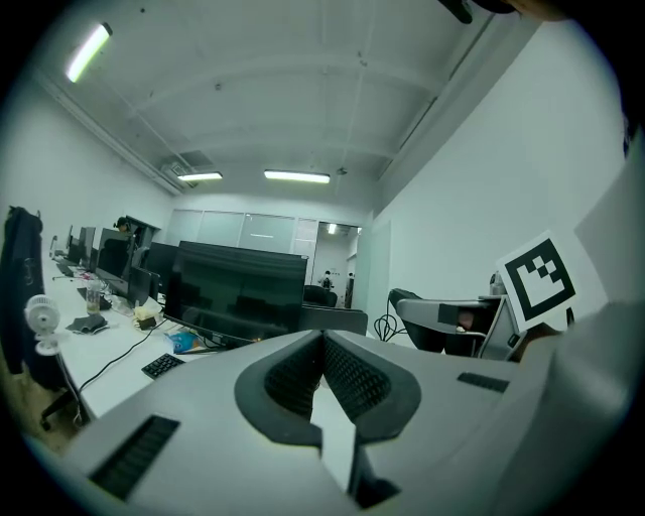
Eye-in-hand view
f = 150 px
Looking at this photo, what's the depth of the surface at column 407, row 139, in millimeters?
2243 mm from the camera.

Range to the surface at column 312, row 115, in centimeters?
Looks like 219.7 cm.

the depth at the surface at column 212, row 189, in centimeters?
The surface at column 212, row 189 sits about 362.5 cm away.

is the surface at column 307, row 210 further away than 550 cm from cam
nope

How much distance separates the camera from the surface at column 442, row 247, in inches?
Close to 54.2 in.

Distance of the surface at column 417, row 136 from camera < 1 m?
nope

